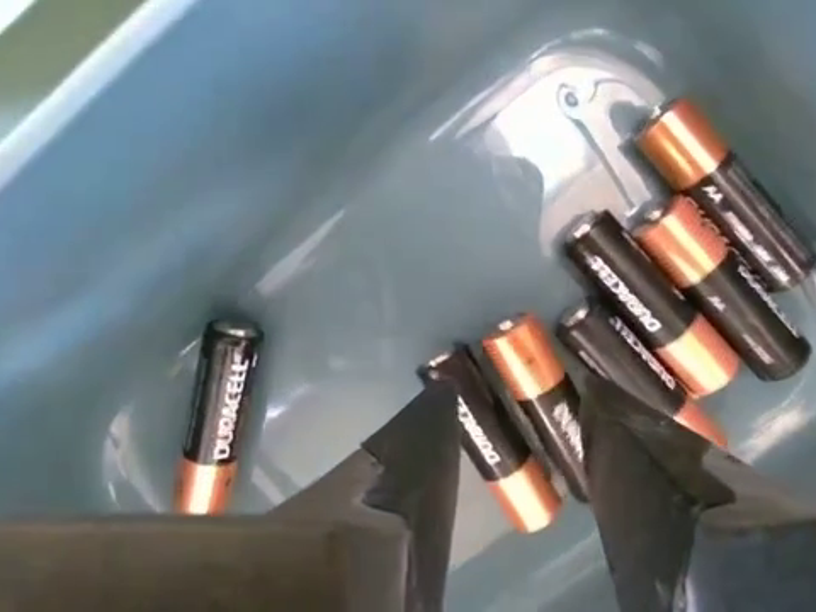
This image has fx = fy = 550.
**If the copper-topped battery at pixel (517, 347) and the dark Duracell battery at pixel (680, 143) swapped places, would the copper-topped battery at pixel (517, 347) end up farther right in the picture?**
yes

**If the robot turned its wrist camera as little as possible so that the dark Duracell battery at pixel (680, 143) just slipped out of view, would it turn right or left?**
left

